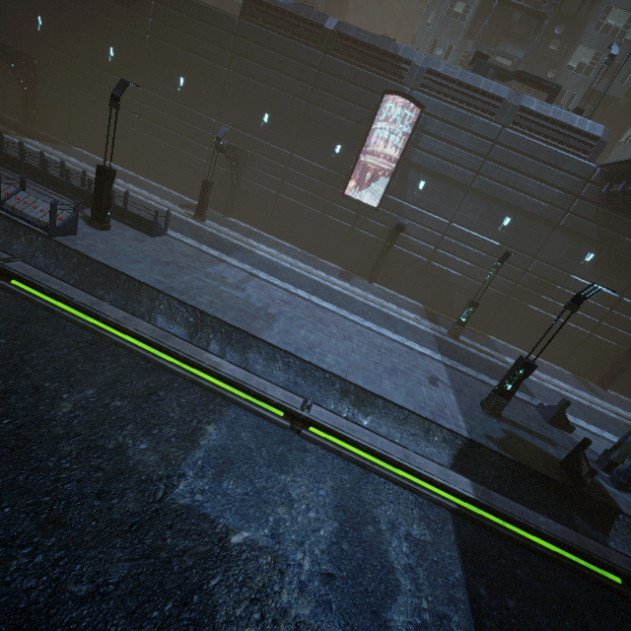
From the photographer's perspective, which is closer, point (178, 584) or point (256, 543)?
point (178, 584)

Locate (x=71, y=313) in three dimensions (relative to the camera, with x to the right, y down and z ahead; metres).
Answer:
(-7.24, -0.07, 9.37)

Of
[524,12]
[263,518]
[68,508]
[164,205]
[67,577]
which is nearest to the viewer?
[67,577]

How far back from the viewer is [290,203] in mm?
23172

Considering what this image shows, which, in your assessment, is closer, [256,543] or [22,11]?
[256,543]

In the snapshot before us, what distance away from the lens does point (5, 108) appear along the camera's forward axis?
25.8 m

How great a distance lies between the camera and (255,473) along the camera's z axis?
7.31 meters

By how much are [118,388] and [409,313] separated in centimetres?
1659

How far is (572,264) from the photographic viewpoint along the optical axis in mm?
20781

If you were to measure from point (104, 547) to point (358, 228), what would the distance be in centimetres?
2150

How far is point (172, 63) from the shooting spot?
2205cm

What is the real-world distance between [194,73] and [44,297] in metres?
20.5

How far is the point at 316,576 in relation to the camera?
233 inches

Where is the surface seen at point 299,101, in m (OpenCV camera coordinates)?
(-1.08, -14.22, 20.92)

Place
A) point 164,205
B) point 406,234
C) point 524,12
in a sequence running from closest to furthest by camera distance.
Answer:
point 164,205
point 406,234
point 524,12

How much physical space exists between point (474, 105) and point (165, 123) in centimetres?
2124

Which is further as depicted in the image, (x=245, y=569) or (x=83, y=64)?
(x=83, y=64)

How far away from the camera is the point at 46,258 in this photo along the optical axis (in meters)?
10.9

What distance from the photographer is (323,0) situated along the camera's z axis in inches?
1281

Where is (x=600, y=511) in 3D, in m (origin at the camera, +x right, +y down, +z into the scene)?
(8.83, 6.06, 9.77)

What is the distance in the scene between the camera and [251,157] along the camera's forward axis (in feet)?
74.5

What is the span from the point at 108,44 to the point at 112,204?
17.2 metres

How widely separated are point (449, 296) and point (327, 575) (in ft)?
67.5
